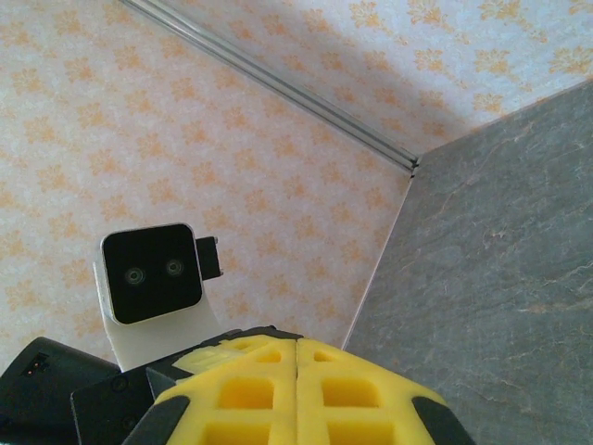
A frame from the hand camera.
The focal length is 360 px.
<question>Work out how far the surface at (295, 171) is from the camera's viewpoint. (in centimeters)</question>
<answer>81.8cm</answer>
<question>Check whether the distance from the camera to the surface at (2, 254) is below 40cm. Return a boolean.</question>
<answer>false</answer>
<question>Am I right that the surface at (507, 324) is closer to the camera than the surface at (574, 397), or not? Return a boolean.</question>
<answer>false</answer>
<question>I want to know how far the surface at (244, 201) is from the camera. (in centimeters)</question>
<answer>78.3cm</answer>
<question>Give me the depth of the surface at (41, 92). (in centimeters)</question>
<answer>69.2cm</answer>
